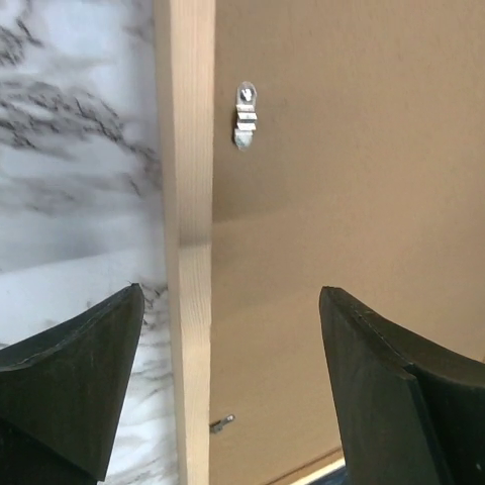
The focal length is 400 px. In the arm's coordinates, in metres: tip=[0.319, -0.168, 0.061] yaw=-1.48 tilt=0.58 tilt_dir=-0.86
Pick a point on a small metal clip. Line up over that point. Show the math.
Small metal clip: at (247, 95)
Where the gripper would land: (207, 262)
Gap right in the picture ≈ 0.024 m
Gap up in the picture ≈ 0.064 m
Picture right, in the arm's axes = (cos(yaw), sin(yaw)) = (cos(-1.48), sin(-1.48)) = (0.091, -0.996)
Picture up, in the arm's axes = (-sin(yaw), cos(yaw)) = (0.996, 0.091)
Move = gap right * picture right + gap up * picture up = 0.024 * (0.091, -0.996) + 0.064 * (0.996, 0.091) = (0.066, -0.018) m
Goal = tip + move = (0.319, -0.168) + (0.066, -0.018) = (0.385, -0.186) m
Length of the move = sqrt(0.066^2 + (-0.018)^2) = 0.068 m
Lined up before moving (within 0.02 m)? 0.068 >= 0.02, so no
